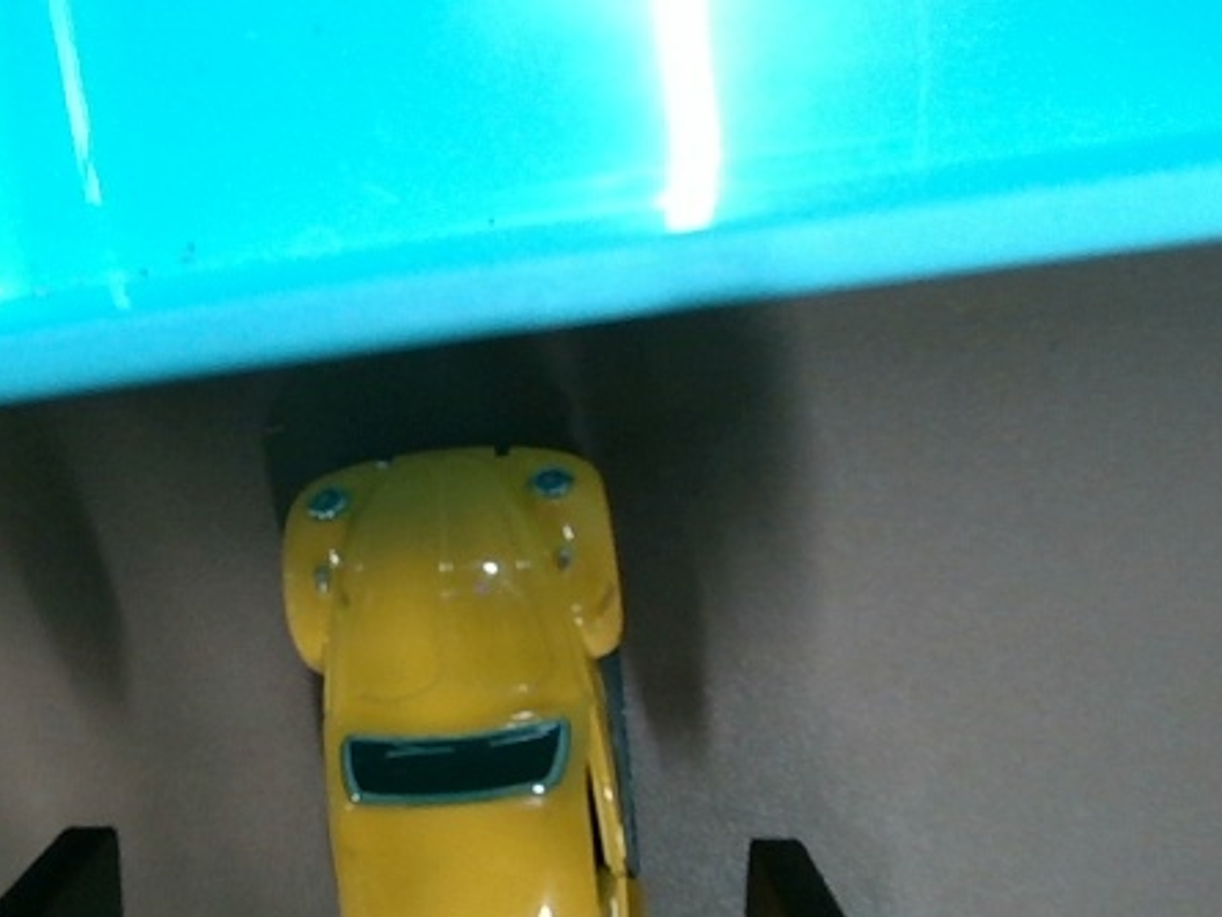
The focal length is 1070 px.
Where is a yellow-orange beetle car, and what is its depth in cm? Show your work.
Location: (454, 605)
Edge pixels: (330, 803), (622, 770)
Span in pixels = √((622 − 330)² + (803 − 770)²) = 294 px
True span ≈ 4.0 cm
Distance from the camera = focal length × true span ÷ span in pixels = 1070 × 4.0 ÷ 294 = 14.6 cm
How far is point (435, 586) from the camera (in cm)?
14.4
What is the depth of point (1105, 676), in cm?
16.5
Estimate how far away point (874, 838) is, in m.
0.172
